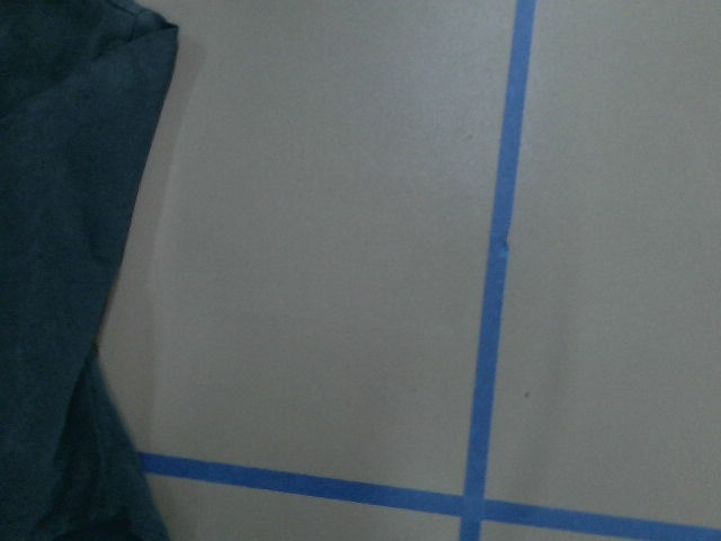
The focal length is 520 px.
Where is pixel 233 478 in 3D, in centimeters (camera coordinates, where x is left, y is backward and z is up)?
(6.3, -25.4, -10.2)

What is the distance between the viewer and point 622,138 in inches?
10.50

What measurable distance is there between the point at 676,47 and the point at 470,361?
0.643 feet

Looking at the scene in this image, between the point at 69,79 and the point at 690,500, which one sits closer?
the point at 690,500

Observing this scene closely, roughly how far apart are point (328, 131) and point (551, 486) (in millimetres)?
208

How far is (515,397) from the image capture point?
255 millimetres

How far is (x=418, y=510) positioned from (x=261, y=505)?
76 mm

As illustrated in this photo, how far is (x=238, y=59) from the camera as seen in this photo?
0.276m

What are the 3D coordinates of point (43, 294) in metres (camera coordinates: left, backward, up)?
(0.157, -0.257, -0.013)

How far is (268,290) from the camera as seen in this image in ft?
0.863

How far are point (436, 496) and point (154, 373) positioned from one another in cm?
15.1

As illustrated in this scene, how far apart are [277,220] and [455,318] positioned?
0.103 metres

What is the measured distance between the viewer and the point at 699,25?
27.2 cm

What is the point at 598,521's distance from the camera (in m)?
0.248

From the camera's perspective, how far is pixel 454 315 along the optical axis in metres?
0.260

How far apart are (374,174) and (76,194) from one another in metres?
0.151

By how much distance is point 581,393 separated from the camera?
25.4 cm

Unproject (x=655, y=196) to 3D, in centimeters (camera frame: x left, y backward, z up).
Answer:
(-14.8, -26.3, 3.7)

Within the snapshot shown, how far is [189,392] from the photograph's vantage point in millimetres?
259
